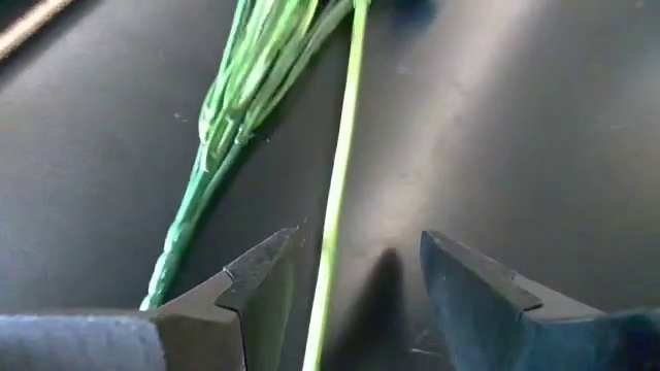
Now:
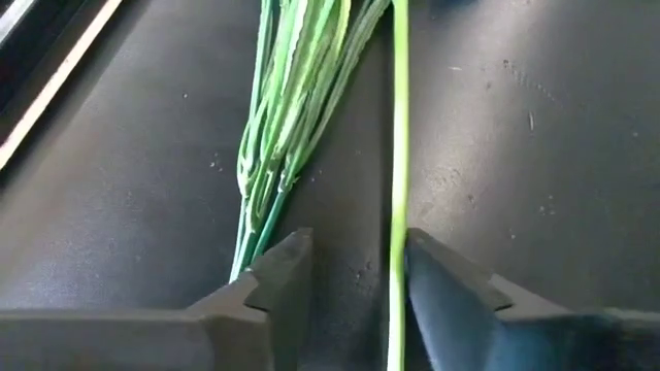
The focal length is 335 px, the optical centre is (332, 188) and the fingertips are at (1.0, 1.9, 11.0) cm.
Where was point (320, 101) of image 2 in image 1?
[282, 71]
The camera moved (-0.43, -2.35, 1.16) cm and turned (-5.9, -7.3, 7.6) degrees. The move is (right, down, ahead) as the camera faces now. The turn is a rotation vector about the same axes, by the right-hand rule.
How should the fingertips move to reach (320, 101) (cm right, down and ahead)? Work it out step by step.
In image 1: (282, 71)
Lens distortion: small
With the camera's turn undone = (282, 71) rotated by (5.9, 7.3, -7.6) degrees = (306, 38)
Parallax in y = 38 - 101 = -63 px
Pixels from centre = 38 - 188 = -150 px
Depth = (focal length * move down - pixels from centre * move ahead) / parallax = (335 * (-2.35) - (-150) * 1.16) / (-63) = (-787.25 - (-174)) / (-63) = -613.25 / (-63) = 9.7 cm
Right of the camera = (x - centre x) * depth / focal length = (320 - 332) * 9.7 / 335 = -0.3 cm
Down from the camera = (y - centre y) * depth / focal length = (101 - 188) * 9.7 / 335 = -2.5 cm
From the fingertips = (right, down, depth) - fingertips = (-0.3, -2.5, 9.7) - (1.0, 1.9, 11.0) = (-1.3, -4.4, -1.3) cm
If I closed now, would that point be between the fingertips? no
